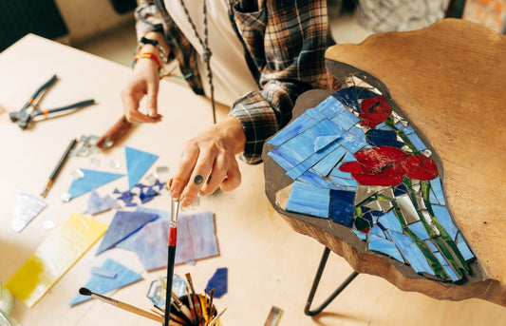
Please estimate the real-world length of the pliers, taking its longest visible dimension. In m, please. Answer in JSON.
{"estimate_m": 0.195}
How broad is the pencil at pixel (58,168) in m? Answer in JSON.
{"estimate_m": 0.010}
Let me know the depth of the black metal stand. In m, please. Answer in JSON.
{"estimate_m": 0.845}
